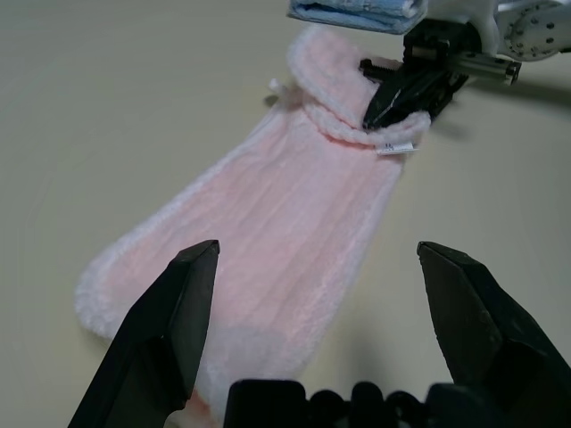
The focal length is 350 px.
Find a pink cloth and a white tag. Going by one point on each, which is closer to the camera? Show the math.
Pink cloth: at (292, 204), depth ~ 22.6 cm
White tag: at (385, 149), depth ~ 26.3 cm
Depths: 22.6 < 26.3
Answer: pink cloth
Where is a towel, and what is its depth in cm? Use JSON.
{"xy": [393, 17], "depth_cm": 44.6}
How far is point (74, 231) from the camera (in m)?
0.221
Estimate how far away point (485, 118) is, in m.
0.319
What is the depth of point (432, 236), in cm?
22.1
